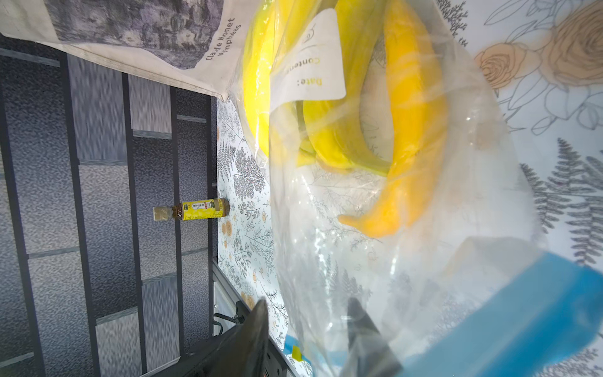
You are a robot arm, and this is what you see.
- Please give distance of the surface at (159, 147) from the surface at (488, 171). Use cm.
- 64 cm
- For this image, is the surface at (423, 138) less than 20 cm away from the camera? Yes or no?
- yes
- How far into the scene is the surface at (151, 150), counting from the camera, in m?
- 0.53 m
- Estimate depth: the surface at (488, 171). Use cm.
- 14 cm
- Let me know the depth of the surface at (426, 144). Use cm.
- 15 cm
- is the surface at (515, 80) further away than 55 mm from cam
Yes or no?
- yes
